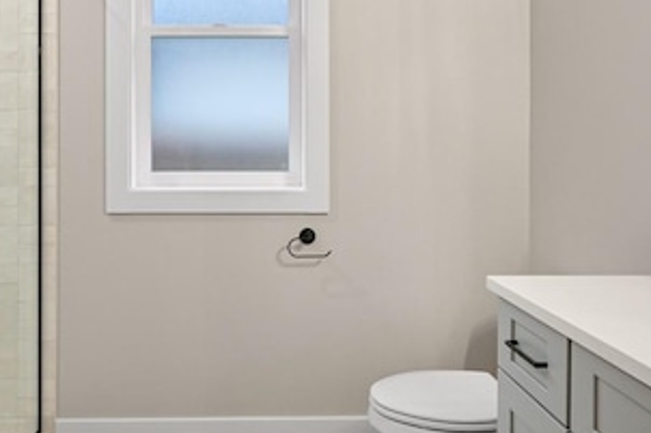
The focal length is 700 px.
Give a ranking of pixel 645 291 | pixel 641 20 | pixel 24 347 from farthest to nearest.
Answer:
pixel 24 347
pixel 641 20
pixel 645 291

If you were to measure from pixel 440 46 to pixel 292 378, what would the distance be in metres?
1.36

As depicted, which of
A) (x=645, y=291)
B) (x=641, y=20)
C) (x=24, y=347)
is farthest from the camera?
(x=24, y=347)

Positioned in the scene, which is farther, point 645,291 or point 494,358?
point 494,358

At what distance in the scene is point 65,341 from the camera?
2589 mm

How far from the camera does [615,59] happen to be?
2.09 meters

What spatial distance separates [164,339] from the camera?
8.66 feet

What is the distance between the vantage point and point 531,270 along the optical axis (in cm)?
274

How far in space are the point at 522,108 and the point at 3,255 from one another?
192cm

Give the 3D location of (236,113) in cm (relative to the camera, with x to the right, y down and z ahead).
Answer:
(-35, -41, 270)

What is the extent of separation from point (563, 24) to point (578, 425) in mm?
1514

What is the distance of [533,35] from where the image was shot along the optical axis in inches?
104

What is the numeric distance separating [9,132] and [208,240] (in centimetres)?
81

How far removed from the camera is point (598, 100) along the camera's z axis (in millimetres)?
2203

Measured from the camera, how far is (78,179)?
99.3 inches

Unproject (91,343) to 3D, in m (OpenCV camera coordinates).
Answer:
(-0.87, 0.46, 2.60)

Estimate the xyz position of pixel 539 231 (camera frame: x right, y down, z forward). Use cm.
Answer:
(77, 4, 268)

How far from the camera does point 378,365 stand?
2741 mm

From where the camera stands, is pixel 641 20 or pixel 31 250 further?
pixel 31 250

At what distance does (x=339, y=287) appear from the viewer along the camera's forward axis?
2695 mm

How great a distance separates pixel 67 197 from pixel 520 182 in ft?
5.55

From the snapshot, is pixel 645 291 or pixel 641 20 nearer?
pixel 645 291

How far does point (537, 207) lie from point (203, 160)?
1.26 m
